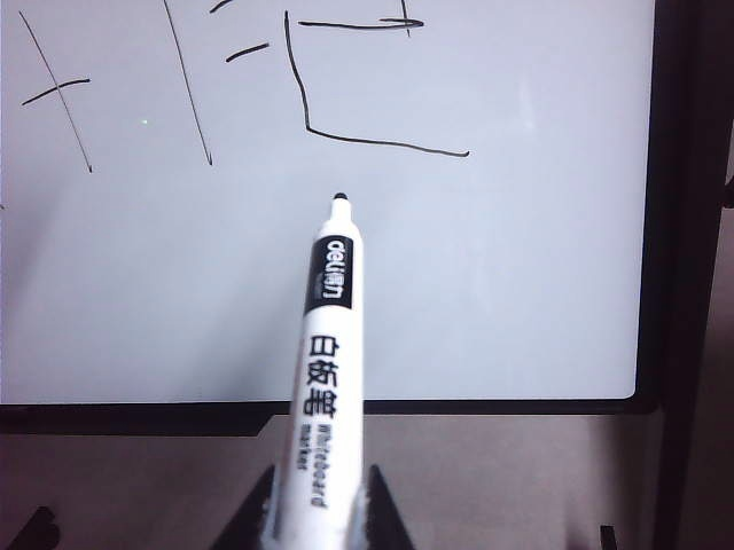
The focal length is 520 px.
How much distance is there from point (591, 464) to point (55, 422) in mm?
986

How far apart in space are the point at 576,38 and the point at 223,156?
0.23 metres

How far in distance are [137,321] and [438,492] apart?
895 mm

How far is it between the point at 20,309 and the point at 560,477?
105.4 centimetres

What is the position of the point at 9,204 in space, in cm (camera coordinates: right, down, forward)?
(-28.6, -5.4, 41.1)

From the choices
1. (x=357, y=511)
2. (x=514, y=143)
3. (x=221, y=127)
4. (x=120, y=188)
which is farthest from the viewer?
(x=120, y=188)

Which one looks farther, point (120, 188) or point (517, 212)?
point (120, 188)

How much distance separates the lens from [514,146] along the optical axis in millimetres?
317

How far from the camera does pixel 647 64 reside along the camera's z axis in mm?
281

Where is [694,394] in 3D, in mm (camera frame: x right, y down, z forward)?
(228, 86, 373)

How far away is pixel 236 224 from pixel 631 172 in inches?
10.44

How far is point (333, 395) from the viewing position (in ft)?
0.33

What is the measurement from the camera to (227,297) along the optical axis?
42.4 cm

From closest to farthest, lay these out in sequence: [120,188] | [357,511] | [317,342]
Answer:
[357,511] < [317,342] < [120,188]

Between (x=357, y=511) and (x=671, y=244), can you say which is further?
(x=671, y=244)

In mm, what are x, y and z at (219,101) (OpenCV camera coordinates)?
(-98, -110, 334)

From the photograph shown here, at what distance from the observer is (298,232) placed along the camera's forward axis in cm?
37.8

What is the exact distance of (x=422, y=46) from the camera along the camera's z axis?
29.5 cm

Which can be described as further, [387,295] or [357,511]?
[387,295]

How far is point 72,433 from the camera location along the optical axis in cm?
52.4

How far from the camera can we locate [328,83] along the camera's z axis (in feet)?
1.03

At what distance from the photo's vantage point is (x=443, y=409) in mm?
448

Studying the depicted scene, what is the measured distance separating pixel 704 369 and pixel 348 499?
1.274 feet
